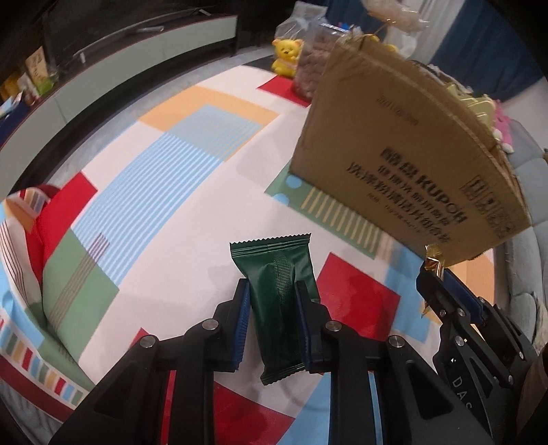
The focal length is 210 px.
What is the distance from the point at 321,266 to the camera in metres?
0.19

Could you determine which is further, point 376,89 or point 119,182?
point 119,182

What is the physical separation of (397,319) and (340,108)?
206 mm

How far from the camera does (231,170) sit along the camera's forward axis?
0.22 m

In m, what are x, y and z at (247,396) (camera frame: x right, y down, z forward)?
(-0.019, 0.133, 0.132)

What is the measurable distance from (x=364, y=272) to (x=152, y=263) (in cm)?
20.2

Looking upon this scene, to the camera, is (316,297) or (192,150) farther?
(192,150)

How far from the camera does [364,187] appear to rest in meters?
0.18

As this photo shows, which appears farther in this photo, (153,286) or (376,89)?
(153,286)

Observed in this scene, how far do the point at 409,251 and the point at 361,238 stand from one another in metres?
0.07

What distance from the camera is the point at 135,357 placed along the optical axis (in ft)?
0.18

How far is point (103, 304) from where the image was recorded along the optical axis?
5.48 inches

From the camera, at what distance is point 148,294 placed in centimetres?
15.3

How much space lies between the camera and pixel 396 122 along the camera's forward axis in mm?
115

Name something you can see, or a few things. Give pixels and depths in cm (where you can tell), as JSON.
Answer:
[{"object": "grey sofa", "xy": [527, 191]}, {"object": "yellow bear toy", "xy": [286, 54], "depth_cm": 30.2}, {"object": "low TV cabinet", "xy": [120, 65]}, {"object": "patterned mat", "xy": [178, 161], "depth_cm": 21.4}, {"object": "matching cushion", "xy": [37, 260]}, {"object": "dark green snack packet", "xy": [279, 304], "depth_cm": 12.1}]

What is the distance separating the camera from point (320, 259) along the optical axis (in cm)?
19.2

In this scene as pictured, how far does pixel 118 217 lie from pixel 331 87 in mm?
226

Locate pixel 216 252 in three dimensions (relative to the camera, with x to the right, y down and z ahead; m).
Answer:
(-0.048, 0.017, 0.180)
